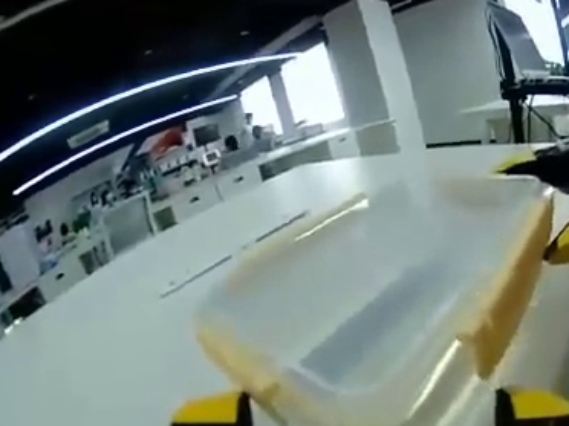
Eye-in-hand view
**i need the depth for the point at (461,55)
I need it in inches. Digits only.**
160.8

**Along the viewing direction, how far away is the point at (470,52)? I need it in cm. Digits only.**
395.3

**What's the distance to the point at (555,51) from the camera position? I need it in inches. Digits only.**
108.3

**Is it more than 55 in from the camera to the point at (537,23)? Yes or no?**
Yes.

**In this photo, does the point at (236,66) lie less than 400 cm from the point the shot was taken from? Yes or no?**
No.

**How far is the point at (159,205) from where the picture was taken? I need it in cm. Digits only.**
264.4

